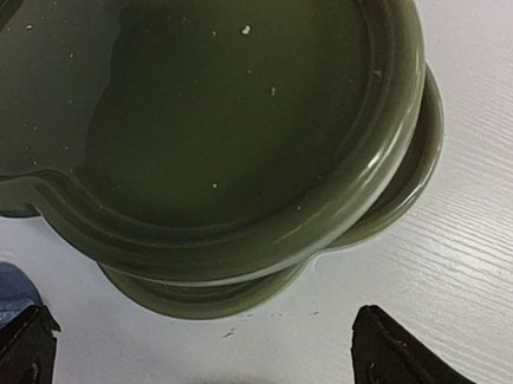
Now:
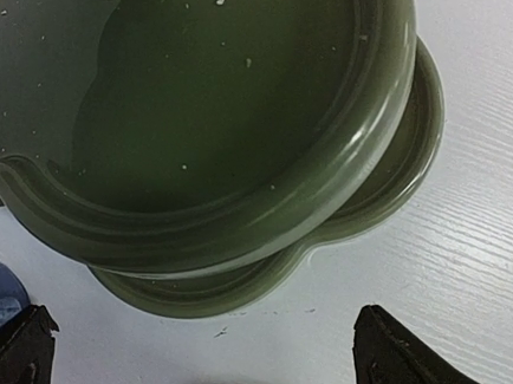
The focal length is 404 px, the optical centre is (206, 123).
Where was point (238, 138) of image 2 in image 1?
[263, 161]
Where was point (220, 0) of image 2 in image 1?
[245, 30]
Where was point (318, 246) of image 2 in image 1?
[322, 252]
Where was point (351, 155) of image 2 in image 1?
[367, 179]
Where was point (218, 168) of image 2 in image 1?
[246, 187]
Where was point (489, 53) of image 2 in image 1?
[488, 71]
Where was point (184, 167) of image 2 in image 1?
[215, 185]
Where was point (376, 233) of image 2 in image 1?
[377, 241]
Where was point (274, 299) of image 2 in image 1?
[280, 302]
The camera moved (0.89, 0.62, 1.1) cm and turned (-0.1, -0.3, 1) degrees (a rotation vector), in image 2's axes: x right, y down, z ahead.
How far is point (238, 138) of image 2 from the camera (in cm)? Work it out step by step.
Match in image 1: (263, 161)
Lens distortion: small
Without the rotation = (263, 161) rotated by (0.1, 0.3, -1) degrees = (266, 159)
Parallax in x = 266 − 238 = 28 px
Pixels from centre = 266 − 206 = 60 px
Depth = (focal length × move right − pixels from centre × move ahead) ÷ parallax = (404 × 0.89 − 60 × 1.1) ÷ 28 = (359.56 − 66) ÷ 28 = 293.56 ÷ 28 = 10.5 cm
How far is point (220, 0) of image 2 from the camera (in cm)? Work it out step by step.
Match in image 1: (245, 30)
Lens distortion: small
Without the rotation = (245, 30) rotated by (0.1, 0.3, -1) degrees = (246, 29)
Parallax in y = 29 − 0 = 29 px
Pixels from centre = 29 − 123 = -94 px
Depth = (focal length × move down − pixels from centre × move ahead) ÷ parallax = (404 × 0.62 − (-94) × 1.1) ÷ 29 = (250.48 − (-103.4)) ÷ 29 = 353.88 ÷ 29 = 12.2 cm
